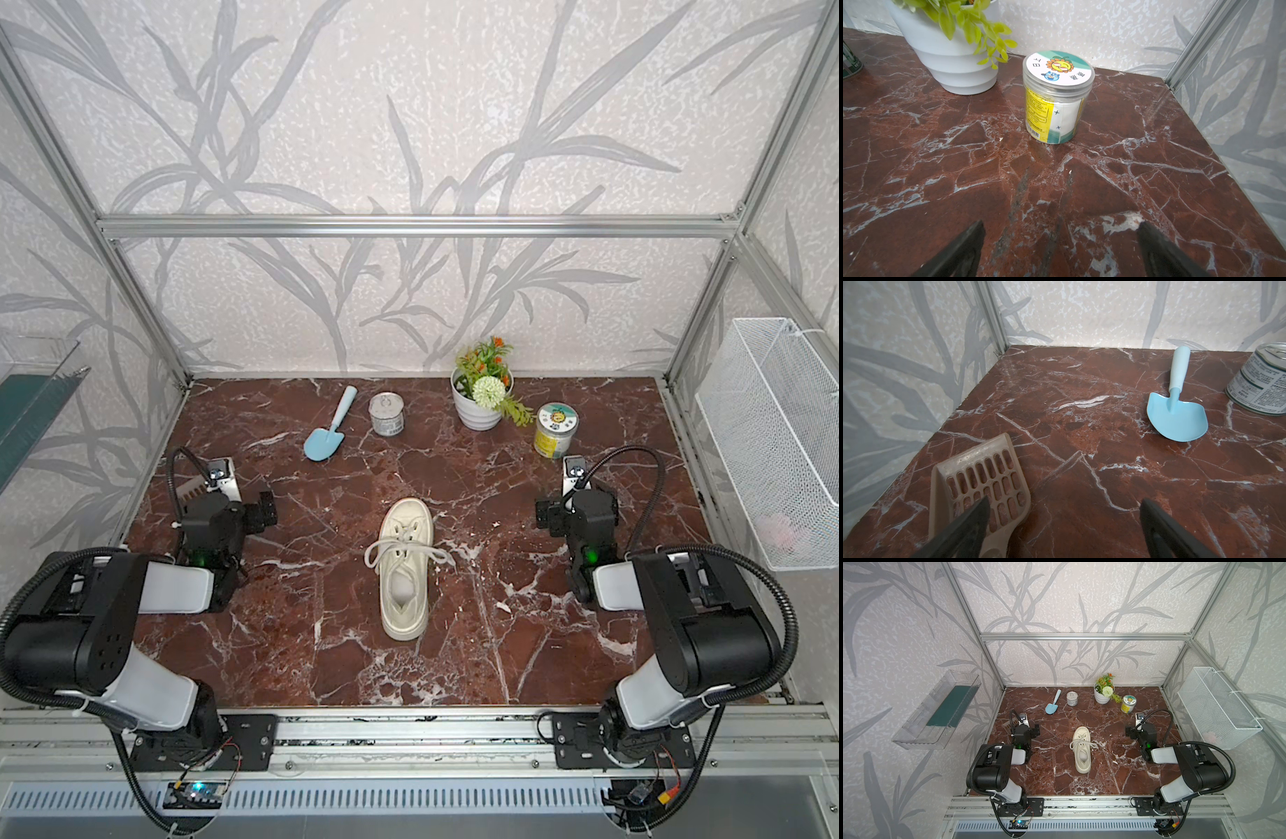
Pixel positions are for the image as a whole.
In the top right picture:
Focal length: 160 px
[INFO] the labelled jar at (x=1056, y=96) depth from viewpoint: 16 centimetres.
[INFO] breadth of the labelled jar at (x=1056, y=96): 7 centimetres.
